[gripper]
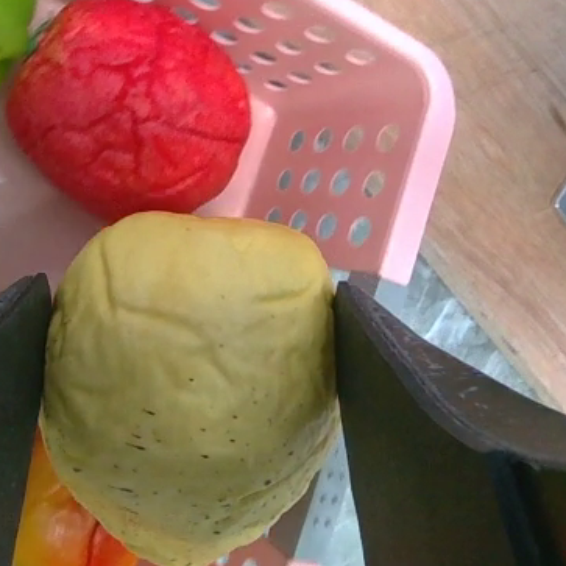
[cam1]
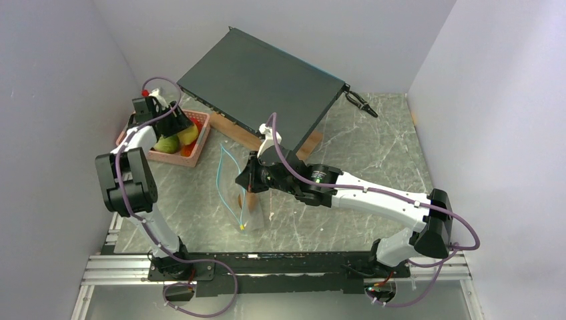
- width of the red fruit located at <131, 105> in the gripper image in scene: 62 millimeters
